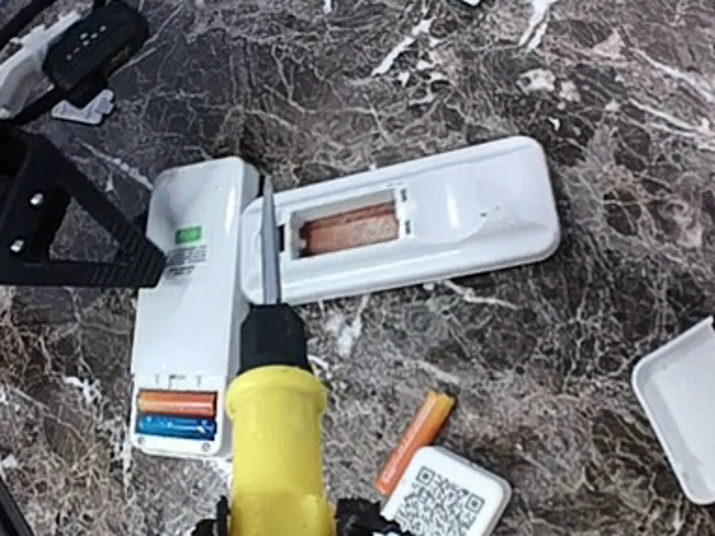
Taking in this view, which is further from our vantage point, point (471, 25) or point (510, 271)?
point (471, 25)

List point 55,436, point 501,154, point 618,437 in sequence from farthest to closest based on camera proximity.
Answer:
1. point 55,436
2. point 501,154
3. point 618,437

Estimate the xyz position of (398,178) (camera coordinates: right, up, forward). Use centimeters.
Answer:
(1.6, 3.5, 25.1)

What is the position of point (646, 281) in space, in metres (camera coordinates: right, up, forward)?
(0.107, -0.006, 0.220)

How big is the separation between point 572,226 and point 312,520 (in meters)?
0.180

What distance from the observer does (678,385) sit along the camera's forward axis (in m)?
0.197

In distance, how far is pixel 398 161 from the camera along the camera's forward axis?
276 millimetres

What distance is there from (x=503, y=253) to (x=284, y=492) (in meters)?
0.153

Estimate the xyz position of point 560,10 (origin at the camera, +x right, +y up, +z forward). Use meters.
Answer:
(0.095, 0.114, 0.265)

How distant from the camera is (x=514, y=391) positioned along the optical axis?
0.229m

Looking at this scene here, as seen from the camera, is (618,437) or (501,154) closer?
(618,437)

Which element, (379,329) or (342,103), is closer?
(379,329)

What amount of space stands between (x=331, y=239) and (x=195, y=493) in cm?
12.7

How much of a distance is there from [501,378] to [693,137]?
12.0 cm

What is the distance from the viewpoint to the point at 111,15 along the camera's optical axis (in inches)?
10.11

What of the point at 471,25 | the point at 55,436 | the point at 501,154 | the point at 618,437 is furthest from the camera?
the point at 55,436

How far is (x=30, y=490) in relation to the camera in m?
0.303

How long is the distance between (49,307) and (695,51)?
0.355 m

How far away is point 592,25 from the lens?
0.844 ft

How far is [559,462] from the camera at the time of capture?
21.4 centimetres

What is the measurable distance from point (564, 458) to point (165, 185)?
0.220 metres

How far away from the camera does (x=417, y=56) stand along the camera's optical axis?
0.947 ft

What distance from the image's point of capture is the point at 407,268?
0.241 m
